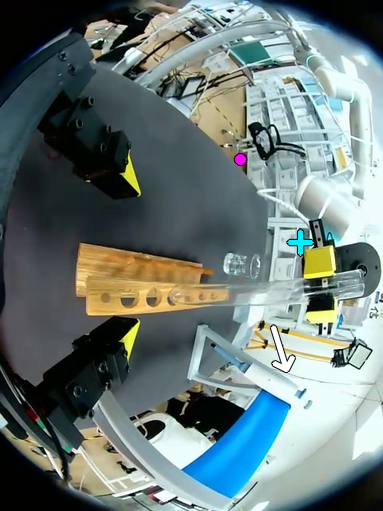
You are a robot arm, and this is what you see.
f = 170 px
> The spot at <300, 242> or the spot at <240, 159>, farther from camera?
the spot at <240, 159>
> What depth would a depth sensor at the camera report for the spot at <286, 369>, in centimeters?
approximately 176cm
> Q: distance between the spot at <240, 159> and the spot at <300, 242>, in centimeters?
approximately 137cm
